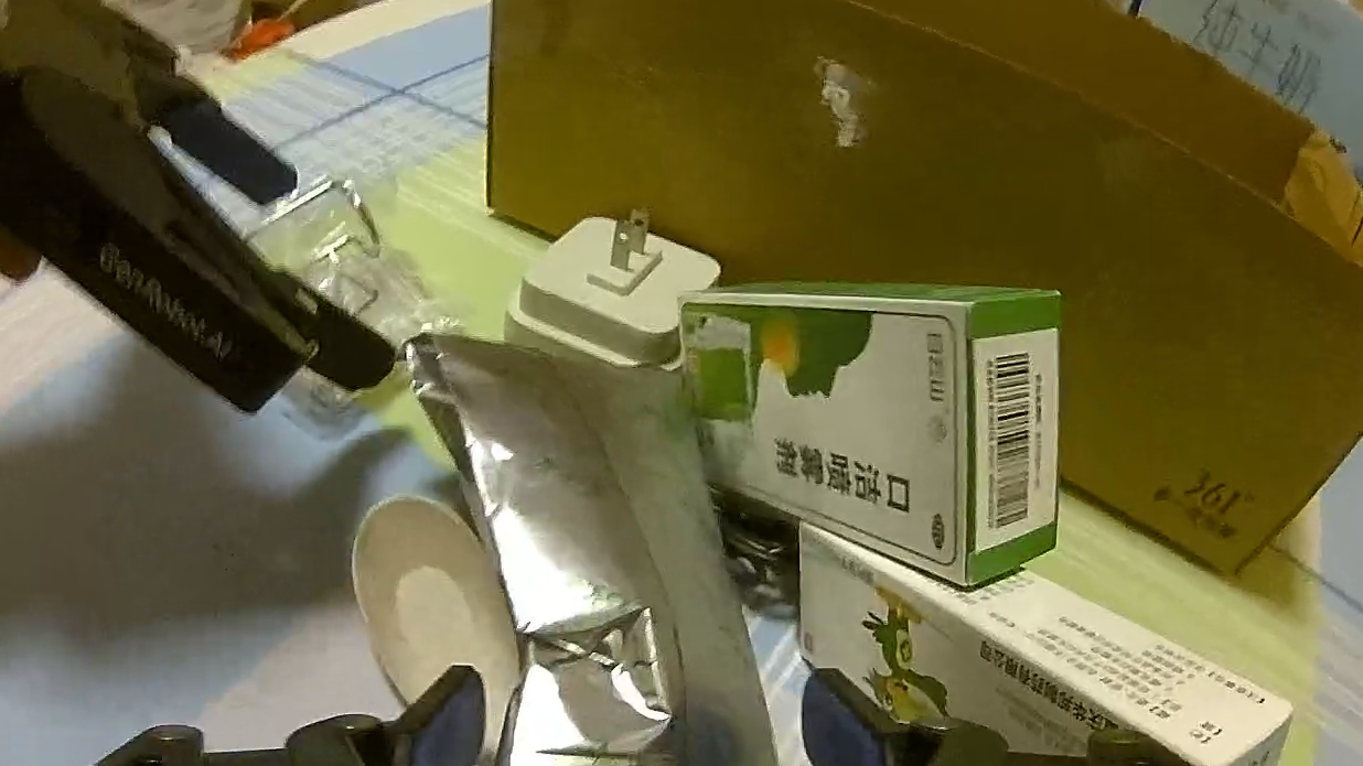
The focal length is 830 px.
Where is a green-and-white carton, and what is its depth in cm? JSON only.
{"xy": [893, 418], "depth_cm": 15.6}
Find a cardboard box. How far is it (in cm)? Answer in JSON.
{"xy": [819, 89], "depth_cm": 22.0}
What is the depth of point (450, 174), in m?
0.344
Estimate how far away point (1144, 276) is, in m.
0.203
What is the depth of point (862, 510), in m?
0.171
